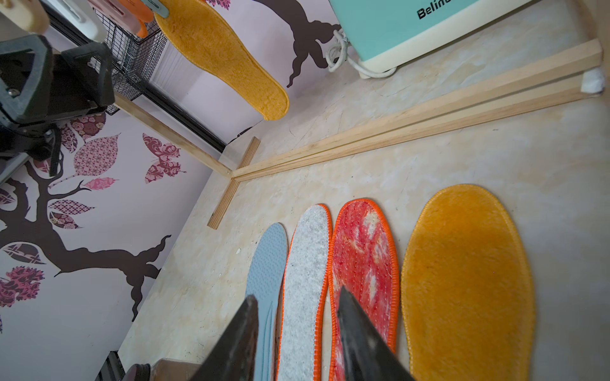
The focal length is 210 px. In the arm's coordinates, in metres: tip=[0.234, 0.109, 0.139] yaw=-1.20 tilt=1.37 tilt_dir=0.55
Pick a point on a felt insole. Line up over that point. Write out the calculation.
Felt insole: at (467, 292)
Going straight down, the gripper lands at: (409, 358)
Error right in the picture ≈ 0.053 m
Error up in the picture ≈ 0.029 m
Picture right, in the arm's axes = (cos(yaw), sin(yaw)) = (cos(-1.20), sin(-1.20)) = (0.362, -0.932)
Picture up, in the arm's axes = (-sin(yaw), cos(yaw)) = (0.932, 0.362)
Move = error right · picture right + error up · picture up = 0.053 · (0.362, -0.932) + 0.029 · (0.932, 0.362) = (0.046, -0.039) m
Target = tip + move = (0.234, 0.109) + (0.046, -0.039) = (0.280, 0.070) m
Distance to move = √(0.046² + (-0.039)²) = 0.060 m
Lined up already (within 0.02 m)? 0.060 ≥ 0.02, so no
